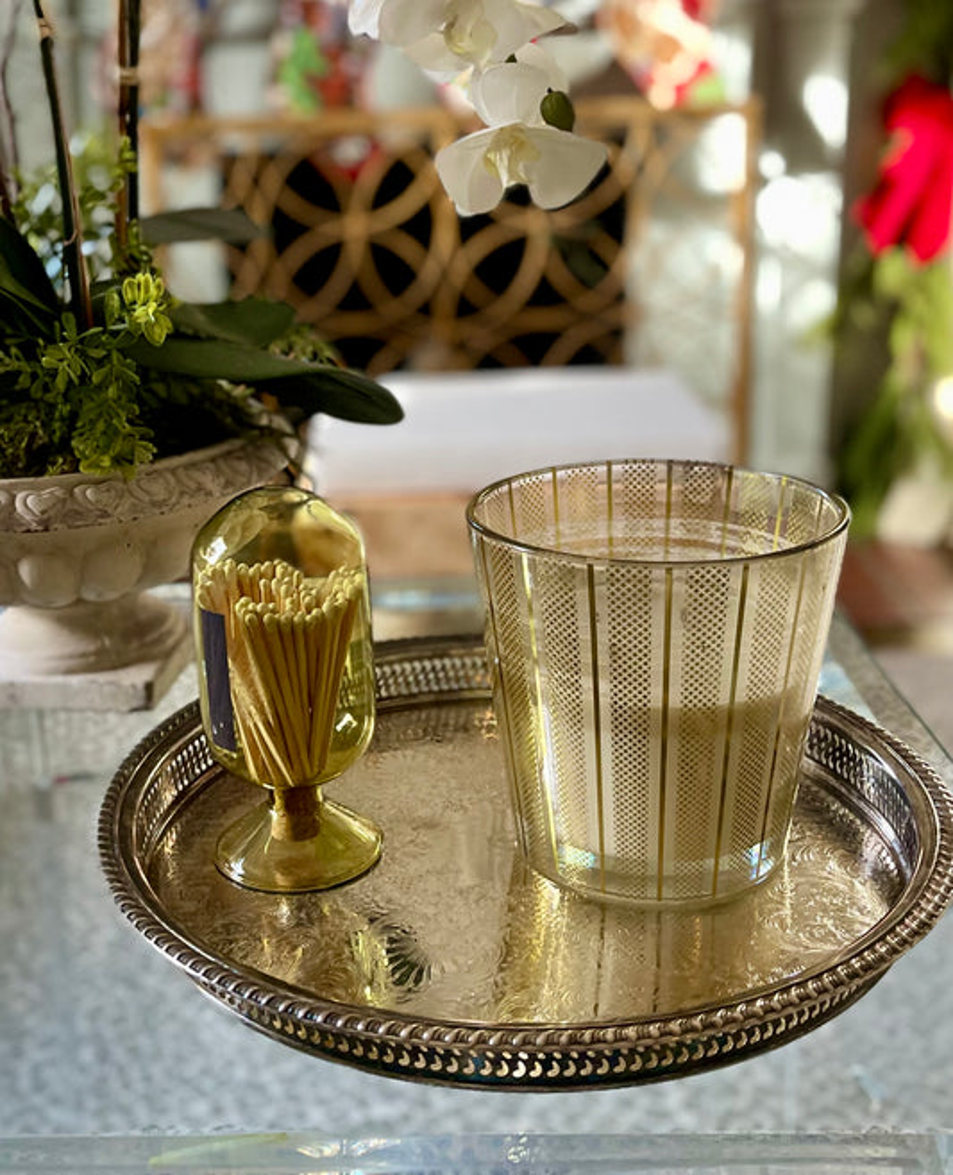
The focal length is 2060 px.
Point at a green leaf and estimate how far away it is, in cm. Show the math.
Pixel: (276, 378)
Edges: (133, 346), (401, 410)
Size in pixels = √((401 − 133)² + (410 − 346)²) = 276 px
Actual size ≈ 8.8 cm
Distance = focal length × actual size / size in pixels = 2060 × 8.8 / 276 = 65.7 cm
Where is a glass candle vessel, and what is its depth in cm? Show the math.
Pixel: (655, 667)
Edges: (651, 900), (658, 464)
Size in pixels = √((658 − 651)² + (900 − 464)²) = 436 px
Actual size ≈ 11.5 cm
Distance = focal length × actual size / size in pixels = 2060 × 11.5 / 436 = 54.3 cm
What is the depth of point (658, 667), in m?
0.522
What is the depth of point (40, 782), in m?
0.793
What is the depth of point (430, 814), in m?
0.622
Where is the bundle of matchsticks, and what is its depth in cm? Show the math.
Pixel: (283, 660)
Edges: (276, 560), (292, 786)
Size in pixels = √((292 − 276)² + (786 − 560)²) = 227 px
Actual size ≈ 6.3 cm
Distance = focal length × actual size / size in pixels = 2060 × 6.3 / 227 = 57.2 cm
